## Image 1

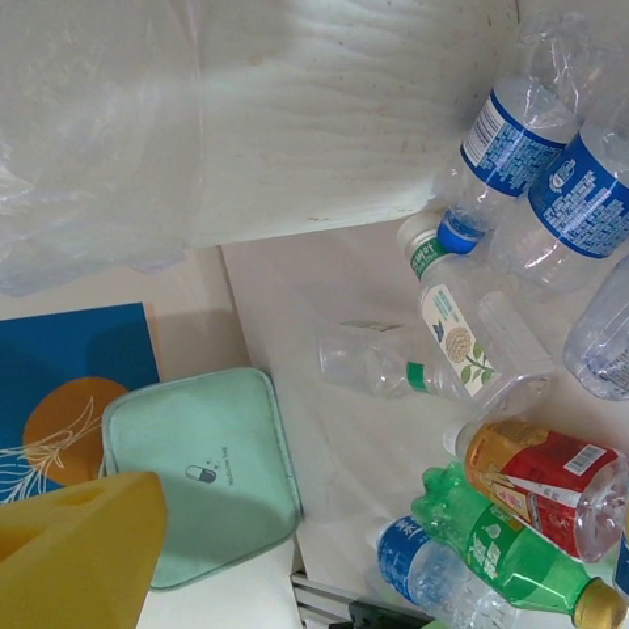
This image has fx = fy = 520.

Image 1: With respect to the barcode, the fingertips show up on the left side of the frame.
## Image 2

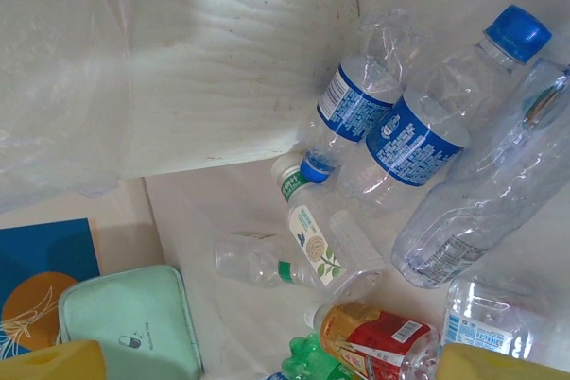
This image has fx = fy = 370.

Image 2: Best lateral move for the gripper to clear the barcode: left.
